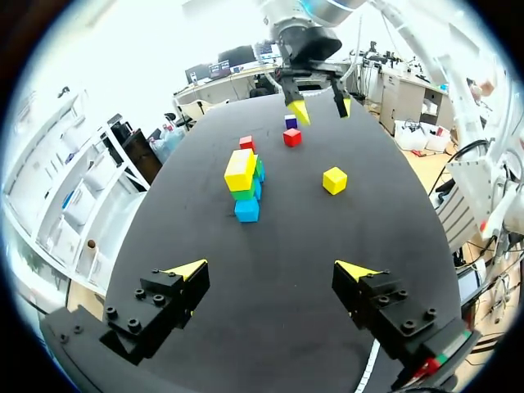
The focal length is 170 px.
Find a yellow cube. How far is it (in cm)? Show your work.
Pixel: (336, 179)
Edges: (326, 190), (342, 170)
Size in pixels = √((342 − 326)² + (190 − 170)²) = 26 px
Real size ≈ 4.2 cm
Distance = focal length × real size / size in pixels = 170 × 4.2 / 26 = 27.5 cm
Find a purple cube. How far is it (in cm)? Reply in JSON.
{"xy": [291, 123], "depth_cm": 43.9}
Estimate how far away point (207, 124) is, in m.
0.62
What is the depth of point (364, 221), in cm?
23.8
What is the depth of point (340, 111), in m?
0.27
